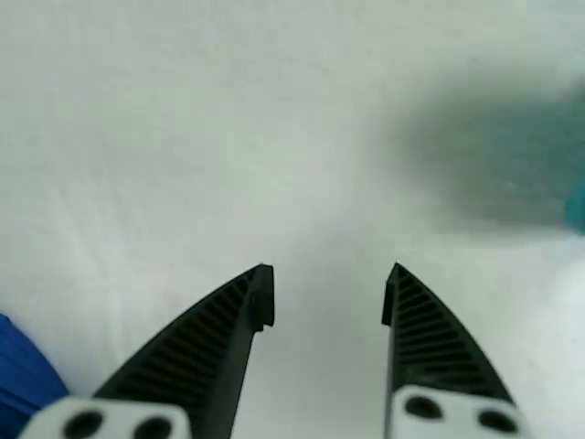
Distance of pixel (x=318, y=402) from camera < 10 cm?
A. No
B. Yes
A. No

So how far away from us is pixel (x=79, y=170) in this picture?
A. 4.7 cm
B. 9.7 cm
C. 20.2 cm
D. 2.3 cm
C. 20.2 cm

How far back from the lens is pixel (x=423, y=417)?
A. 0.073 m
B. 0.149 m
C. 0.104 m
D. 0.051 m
A. 0.073 m

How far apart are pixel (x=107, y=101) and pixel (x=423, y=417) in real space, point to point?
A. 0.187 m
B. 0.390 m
A. 0.187 m

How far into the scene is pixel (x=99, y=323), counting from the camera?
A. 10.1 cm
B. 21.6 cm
B. 21.6 cm

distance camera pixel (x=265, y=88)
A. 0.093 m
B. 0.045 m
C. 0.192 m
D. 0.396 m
C. 0.192 m

